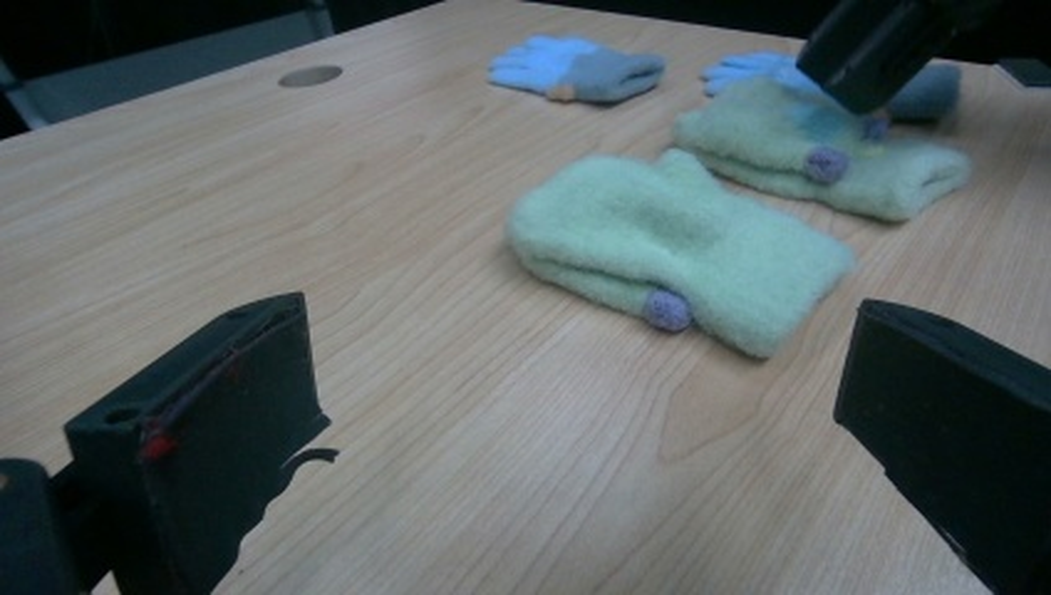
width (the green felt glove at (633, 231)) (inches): 4.1
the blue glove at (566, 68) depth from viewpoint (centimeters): 35.8
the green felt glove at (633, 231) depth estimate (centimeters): 19.3
